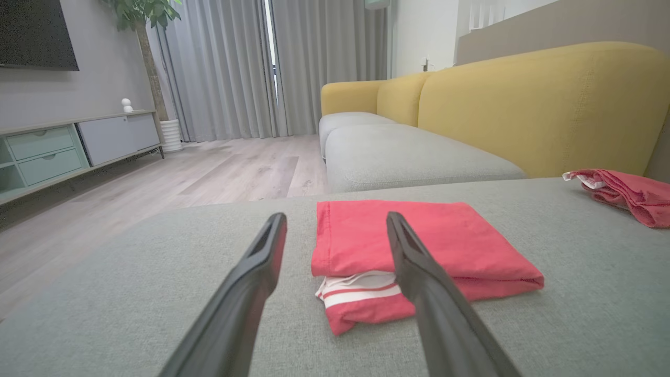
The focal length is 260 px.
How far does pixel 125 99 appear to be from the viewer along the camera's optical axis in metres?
2.391

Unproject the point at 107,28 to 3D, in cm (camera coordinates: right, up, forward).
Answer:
(-218.0, 164.0, 230.4)

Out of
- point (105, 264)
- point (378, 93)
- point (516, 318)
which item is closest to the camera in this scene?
point (516, 318)

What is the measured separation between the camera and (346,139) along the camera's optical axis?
1.171m

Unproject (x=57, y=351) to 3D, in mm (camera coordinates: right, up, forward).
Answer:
(-242, -132, 206)

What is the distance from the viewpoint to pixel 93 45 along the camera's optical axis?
215.7cm

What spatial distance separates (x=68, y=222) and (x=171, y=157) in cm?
153.6

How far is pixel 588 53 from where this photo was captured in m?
0.604

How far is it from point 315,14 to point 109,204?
309.3 cm

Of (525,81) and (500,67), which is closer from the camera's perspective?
(525,81)

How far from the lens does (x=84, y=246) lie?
1075 mm

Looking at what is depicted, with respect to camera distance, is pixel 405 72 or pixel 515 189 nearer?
pixel 515 189

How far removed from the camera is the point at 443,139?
42.68 inches

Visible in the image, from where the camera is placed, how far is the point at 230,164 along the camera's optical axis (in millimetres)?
2276

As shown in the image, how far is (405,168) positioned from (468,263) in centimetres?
51.4

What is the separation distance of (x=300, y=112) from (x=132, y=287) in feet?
11.711

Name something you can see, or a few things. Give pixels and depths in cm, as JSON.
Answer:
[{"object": "garment", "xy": [444, 246], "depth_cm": 25.2}]

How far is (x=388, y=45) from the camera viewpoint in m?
3.271
